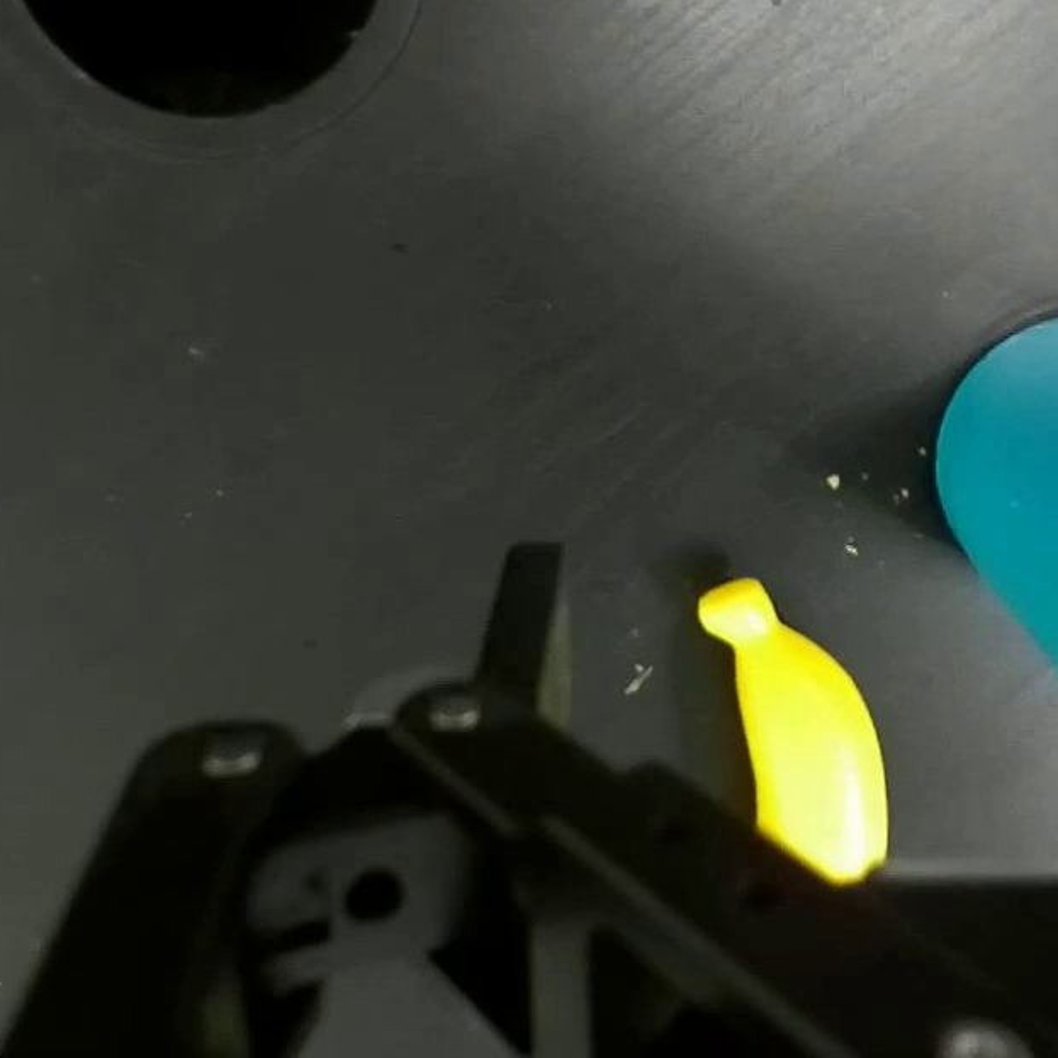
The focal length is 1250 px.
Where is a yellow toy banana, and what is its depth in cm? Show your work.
Position in the image: (809, 720)
Edge pixels: (747, 743), (866, 710)
Apparent size = sqrt((866 - 747)^2 + (743 - 710)^2) = 123 px
Actual size ≈ 2.7 cm
Distance = focal length * actual size / apparent size = 1250 * 2.7 / 123 = 27.4 cm
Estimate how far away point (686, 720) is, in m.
0.290
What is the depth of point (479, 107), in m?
0.255
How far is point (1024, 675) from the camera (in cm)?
29.8
